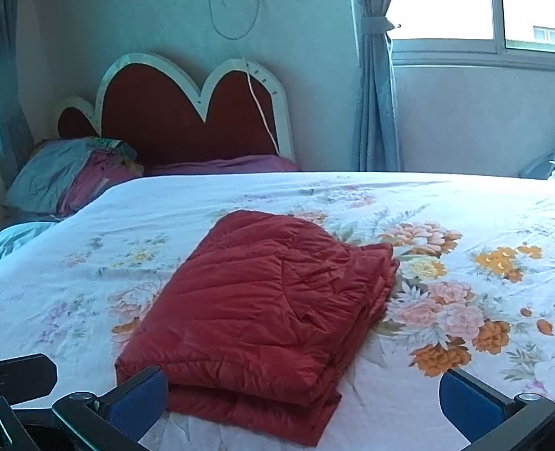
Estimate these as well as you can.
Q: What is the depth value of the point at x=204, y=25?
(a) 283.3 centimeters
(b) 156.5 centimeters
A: (b)
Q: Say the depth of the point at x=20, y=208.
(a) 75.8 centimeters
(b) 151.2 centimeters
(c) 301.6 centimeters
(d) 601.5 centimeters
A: (b)
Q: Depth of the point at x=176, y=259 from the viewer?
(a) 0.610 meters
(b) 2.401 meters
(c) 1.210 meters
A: (a)
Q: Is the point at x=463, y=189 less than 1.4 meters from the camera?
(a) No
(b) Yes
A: (b)
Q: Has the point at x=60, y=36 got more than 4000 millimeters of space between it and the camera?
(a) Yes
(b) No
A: (b)
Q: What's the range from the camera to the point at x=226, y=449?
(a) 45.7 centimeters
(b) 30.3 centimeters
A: (b)
